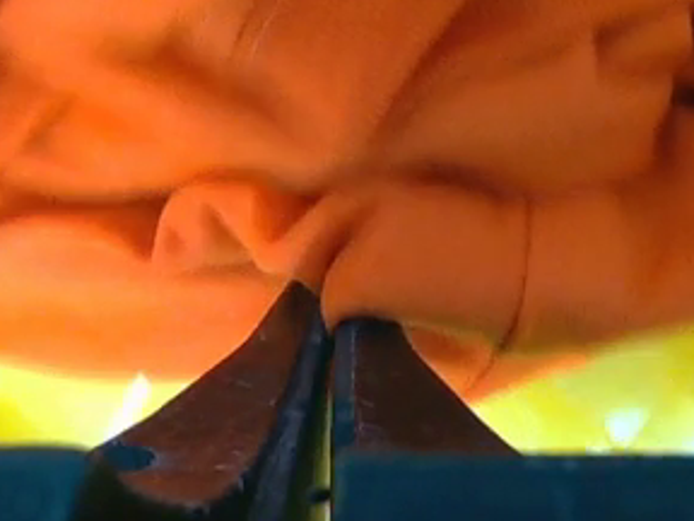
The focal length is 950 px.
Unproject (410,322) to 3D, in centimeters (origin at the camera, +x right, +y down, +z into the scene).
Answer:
(0.9, 0.8, 13.2)

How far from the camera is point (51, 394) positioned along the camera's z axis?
0.203 m

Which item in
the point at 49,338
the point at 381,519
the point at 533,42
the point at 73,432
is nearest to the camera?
the point at 381,519

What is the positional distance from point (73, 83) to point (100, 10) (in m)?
0.015

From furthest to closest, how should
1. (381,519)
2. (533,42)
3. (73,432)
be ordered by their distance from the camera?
(73,432) > (533,42) > (381,519)

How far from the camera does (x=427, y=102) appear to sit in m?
0.133

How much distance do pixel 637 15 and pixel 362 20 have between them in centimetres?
3.8

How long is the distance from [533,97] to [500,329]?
3.3 centimetres

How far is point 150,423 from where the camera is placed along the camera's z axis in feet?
0.291

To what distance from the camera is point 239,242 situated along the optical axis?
0.144m

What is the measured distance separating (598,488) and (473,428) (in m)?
0.053

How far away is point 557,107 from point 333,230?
3.6cm

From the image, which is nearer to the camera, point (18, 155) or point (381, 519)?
point (381, 519)

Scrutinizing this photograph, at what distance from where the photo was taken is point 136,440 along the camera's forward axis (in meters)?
0.084

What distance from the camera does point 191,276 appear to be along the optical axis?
15.1 cm

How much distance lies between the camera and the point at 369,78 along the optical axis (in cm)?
12.9

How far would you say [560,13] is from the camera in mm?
127

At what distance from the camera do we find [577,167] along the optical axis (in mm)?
136

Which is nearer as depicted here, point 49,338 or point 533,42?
point 533,42

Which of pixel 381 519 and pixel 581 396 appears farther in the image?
pixel 581 396

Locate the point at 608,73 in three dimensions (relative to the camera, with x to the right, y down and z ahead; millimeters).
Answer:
(37, -26, 130)

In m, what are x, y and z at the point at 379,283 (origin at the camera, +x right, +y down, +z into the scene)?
(0.005, 0.003, 0.132)
